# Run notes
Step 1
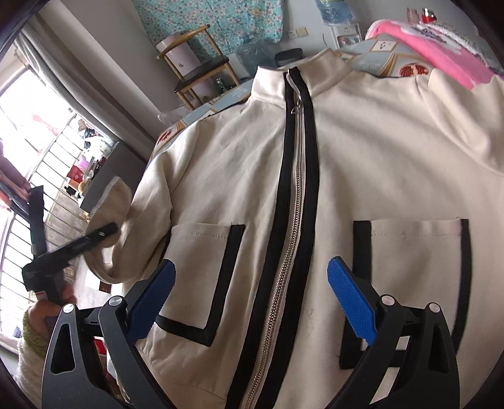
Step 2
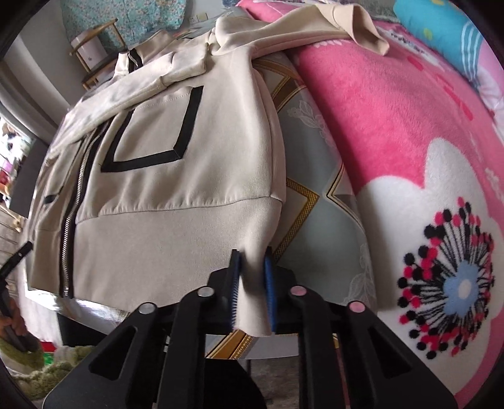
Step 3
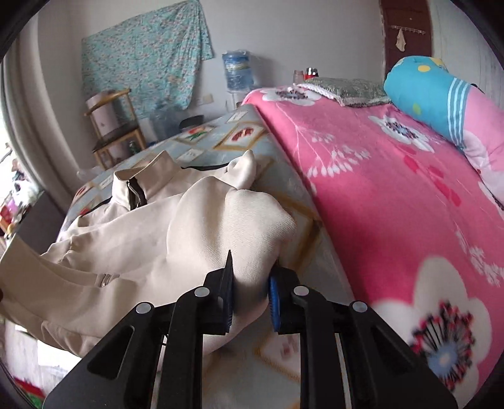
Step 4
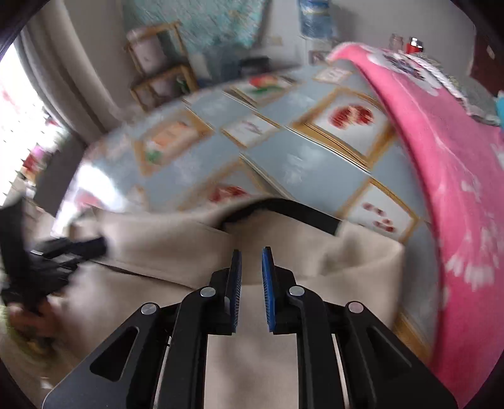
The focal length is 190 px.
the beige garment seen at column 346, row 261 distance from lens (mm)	129
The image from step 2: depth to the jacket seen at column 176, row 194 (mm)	152
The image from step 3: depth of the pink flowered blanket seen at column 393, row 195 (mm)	238
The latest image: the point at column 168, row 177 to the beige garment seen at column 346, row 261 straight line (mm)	237
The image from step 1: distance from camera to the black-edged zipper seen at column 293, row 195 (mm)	189
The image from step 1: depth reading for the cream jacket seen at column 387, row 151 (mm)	158
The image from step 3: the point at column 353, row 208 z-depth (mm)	247
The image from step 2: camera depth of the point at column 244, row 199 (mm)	130
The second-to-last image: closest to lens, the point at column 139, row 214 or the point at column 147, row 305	point at column 147, row 305
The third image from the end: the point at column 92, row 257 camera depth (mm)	146
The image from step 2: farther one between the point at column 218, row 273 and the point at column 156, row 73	point at column 156, row 73
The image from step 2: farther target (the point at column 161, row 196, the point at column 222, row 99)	point at column 222, row 99
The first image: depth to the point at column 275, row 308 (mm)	137
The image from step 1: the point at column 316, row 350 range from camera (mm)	108
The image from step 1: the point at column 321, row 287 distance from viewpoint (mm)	132
